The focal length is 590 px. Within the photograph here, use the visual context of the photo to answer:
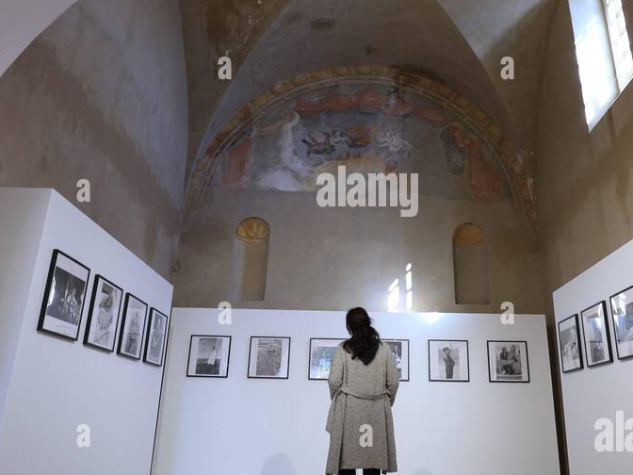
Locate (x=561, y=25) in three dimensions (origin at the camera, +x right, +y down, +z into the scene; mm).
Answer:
(4776, -4103, 11118)

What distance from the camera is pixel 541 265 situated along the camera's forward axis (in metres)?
12.4

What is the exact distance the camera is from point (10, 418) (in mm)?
4889

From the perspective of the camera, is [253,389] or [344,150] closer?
[253,389]

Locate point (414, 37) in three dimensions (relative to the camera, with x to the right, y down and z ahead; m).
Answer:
(2.21, -4.45, 13.01)

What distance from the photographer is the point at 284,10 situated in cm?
1212

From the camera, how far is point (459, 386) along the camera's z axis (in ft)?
35.3

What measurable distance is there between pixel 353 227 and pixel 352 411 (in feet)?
25.6

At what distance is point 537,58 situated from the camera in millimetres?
12192

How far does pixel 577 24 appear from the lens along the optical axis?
10.3 meters

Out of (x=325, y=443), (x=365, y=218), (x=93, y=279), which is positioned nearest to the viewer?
(x=93, y=279)

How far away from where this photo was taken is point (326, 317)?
11405 mm

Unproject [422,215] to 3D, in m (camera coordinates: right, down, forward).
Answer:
(2.39, -0.49, 13.04)

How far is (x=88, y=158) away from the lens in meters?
8.11

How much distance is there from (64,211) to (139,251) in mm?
4835

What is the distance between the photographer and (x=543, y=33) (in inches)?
468

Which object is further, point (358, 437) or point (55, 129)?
point (55, 129)

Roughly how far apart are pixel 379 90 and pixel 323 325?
618 cm

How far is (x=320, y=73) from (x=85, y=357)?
9.77 m

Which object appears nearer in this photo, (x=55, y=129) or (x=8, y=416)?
(x=8, y=416)

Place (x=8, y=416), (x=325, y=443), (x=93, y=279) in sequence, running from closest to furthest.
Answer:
(x=8, y=416), (x=93, y=279), (x=325, y=443)

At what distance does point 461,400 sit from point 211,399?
180 inches

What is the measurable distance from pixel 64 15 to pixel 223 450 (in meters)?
7.43
